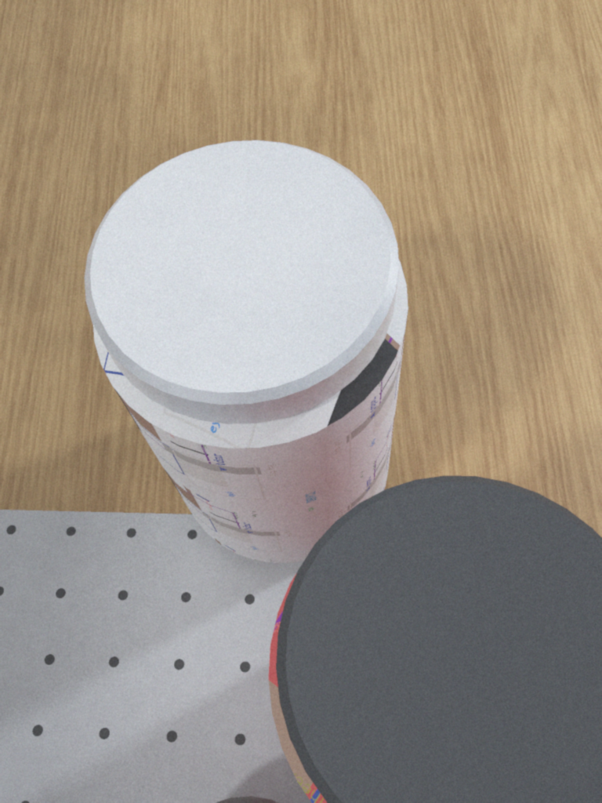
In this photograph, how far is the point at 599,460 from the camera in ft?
1.027

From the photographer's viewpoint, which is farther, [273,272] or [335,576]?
[273,272]

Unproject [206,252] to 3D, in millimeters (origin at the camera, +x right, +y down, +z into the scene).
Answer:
(-23, -36, 191)

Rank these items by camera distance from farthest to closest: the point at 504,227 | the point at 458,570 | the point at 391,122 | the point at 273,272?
1. the point at 391,122
2. the point at 504,227
3. the point at 273,272
4. the point at 458,570

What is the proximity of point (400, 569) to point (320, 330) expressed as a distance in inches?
2.26

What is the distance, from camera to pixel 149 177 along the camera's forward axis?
7.94 inches

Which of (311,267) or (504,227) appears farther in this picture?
(504,227)

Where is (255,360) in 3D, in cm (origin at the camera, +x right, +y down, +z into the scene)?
(-1.0, -0.9, 17.8)

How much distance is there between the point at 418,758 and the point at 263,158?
14.3cm

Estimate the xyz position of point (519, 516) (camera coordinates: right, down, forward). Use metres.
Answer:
(0.043, 0.023, 0.156)

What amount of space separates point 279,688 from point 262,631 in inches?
5.85

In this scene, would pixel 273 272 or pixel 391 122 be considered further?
pixel 391 122

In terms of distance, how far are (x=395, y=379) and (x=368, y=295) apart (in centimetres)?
3.9

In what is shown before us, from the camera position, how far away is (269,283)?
0.186 metres

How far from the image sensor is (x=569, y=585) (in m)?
0.150

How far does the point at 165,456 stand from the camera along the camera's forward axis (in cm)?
22.1

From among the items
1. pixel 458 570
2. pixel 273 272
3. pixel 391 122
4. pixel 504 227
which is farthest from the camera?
pixel 391 122

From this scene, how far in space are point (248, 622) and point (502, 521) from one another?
16.0 centimetres

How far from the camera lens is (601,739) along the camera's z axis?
0.139m

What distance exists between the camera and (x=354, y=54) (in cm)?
41.3

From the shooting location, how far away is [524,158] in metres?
0.378

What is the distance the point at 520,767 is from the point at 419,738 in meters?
0.018

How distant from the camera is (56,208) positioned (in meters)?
0.382
